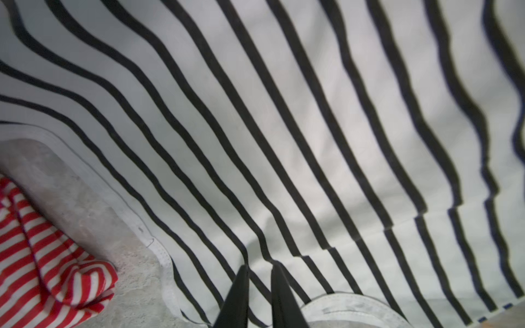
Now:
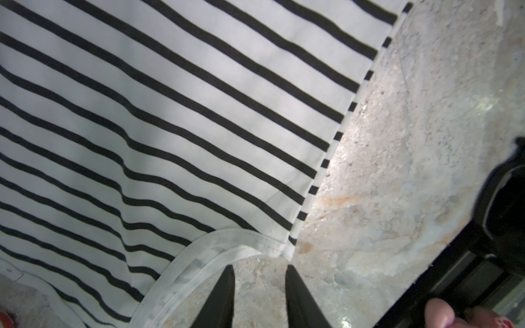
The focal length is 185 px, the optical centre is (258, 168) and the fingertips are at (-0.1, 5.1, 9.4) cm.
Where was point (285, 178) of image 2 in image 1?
[459, 293]
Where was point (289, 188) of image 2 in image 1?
[459, 304]
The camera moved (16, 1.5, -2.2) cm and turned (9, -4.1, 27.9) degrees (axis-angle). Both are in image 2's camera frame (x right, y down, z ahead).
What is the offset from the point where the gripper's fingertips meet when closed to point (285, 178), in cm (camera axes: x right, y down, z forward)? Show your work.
Match in image 1: (459, 293)
Lens distortion: small
With the camera's turn undone = (459, 293) rotated by (-9, 4.1, -27.9) degrees = (561, 214)
Shift in x = 561 − 285 = 276 px
Pixels from centre = 561 − 258 = 303 px
Depth = (focal length × move right − pixels from centre × move ahead) ÷ shift = (185 × 16 − 303 × (-2.2)) ÷ 276 = (2960 − (-666.6)) ÷ 276 = 3626.6 ÷ 276 = 13.1 cm
Right of the camera = (x − centre x) × depth ÷ focal length = (285 − 258) × 13.1 ÷ 185 = 1.9 cm
Down from the camera = (y − centre y) × depth ÷ focal length = (178 − 168) × 13.1 ÷ 185 = 0.7 cm
From the fingertips = (right, down, depth) − fingertips = (1.9, 0.7, 13.1) − (-0.1, 5.1, 9.4) = (2.0, -4.4, 3.7) cm
Between the fingers? no
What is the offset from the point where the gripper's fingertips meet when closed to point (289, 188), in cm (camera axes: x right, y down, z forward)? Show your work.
Match in image 1: (459, 304)
Lens distortion: small
With the camera's turn undone = (459, 304) rotated by (-9, 4.1, -27.9) degrees = (571, 227)
Shift in x = 571 − 289 = 282 px
Pixels from centre = 571 − 258 = 313 px
Depth = (focal length × move right − pixels from centre × move ahead) ÷ shift = (185 × 16 − 313 × (-2.2)) ÷ 282 = (2960 − (-688.6)) ÷ 282 = 3648.6 ÷ 282 = 12.9 cm
Right of the camera = (x − centre x) × depth ÷ focal length = (289 − 258) × 12.9 ÷ 185 = 2.2 cm
Down from the camera = (y − centre y) × depth ÷ focal length = (188 − 168) × 12.9 ÷ 185 = 1.4 cm
From the fingertips = (right, down, depth) − fingertips = (2.2, 1.4, 12.9) − (-0.1, 5.1, 9.4) = (2.3, -3.7, 3.5) cm
Between the fingers? no
